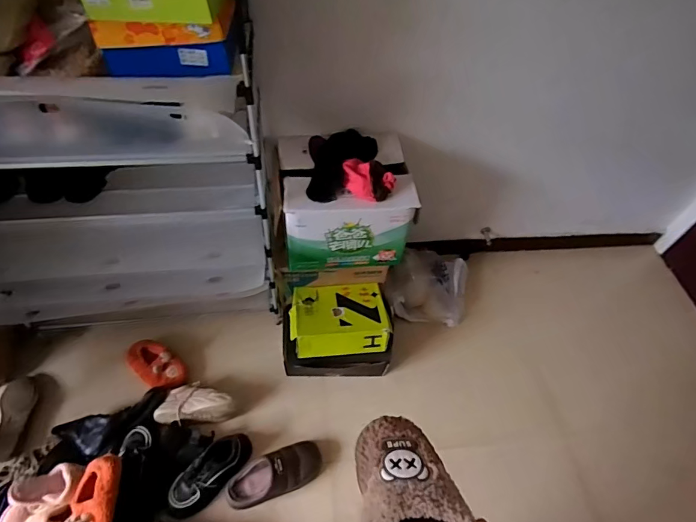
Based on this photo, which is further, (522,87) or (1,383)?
(522,87)

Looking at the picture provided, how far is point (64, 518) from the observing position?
112.0 cm

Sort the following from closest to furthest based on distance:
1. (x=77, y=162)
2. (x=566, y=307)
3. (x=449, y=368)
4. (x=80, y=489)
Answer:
(x=77, y=162), (x=80, y=489), (x=449, y=368), (x=566, y=307)

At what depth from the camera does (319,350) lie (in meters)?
1.336

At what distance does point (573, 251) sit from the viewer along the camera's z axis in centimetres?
195.1

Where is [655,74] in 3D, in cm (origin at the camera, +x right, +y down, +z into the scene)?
(109.3, -66.3, 151.1)

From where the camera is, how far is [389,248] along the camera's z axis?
131.0cm

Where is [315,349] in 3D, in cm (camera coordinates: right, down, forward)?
(-10.1, 27.8, 133.2)

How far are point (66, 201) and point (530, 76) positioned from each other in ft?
5.750

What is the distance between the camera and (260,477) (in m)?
1.261

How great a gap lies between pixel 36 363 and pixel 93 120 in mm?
1072

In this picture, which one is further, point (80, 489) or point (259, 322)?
point (259, 322)

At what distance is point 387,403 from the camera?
1.612 metres

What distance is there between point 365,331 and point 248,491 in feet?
1.907

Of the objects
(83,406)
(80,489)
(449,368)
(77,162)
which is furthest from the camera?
(449,368)

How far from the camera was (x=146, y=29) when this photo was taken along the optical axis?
2.445 ft

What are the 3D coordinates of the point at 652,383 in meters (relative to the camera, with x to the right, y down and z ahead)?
(1.256, 0.505, 1.754)

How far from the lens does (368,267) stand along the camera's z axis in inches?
54.75

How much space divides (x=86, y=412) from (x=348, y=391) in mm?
873

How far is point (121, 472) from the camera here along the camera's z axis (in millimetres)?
1155

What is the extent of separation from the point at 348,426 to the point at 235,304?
594 mm

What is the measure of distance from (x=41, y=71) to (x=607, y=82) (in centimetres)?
179.9

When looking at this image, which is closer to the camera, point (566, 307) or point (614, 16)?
point (614, 16)
